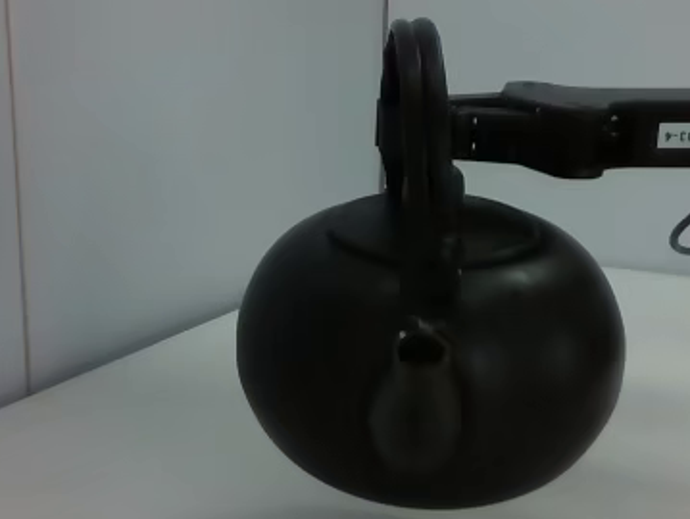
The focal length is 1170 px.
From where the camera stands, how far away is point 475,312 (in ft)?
1.123

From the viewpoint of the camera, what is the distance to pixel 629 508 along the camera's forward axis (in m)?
0.486

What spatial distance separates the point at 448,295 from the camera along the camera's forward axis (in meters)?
0.343

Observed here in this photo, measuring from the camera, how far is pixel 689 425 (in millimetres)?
578

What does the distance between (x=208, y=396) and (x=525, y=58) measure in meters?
0.411

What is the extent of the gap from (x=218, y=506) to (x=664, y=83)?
1.686ft

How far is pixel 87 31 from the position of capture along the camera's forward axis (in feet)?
2.084

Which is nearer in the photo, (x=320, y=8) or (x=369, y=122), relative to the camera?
(x=320, y=8)

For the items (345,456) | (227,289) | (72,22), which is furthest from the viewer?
(227,289)

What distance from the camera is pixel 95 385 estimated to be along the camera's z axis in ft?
2.087

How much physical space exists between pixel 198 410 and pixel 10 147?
0.167 m

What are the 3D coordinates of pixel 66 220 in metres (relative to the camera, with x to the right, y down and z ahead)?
(-0.154, -0.022, 0.639)

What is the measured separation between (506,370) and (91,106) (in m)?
0.378

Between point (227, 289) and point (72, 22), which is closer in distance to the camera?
point (72, 22)

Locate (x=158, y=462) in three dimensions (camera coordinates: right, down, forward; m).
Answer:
(-0.085, 0.093, 0.530)

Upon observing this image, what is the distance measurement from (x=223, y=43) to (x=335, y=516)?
0.372 meters

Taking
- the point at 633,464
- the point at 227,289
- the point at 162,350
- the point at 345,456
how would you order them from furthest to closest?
the point at 227,289, the point at 162,350, the point at 633,464, the point at 345,456

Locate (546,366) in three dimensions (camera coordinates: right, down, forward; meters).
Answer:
(0.058, 0.031, 0.345)

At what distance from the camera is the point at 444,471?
34.4cm

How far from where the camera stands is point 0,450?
54.4 cm

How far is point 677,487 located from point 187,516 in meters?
0.207

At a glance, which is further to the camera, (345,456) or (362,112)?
(362,112)

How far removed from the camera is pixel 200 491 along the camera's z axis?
0.499m
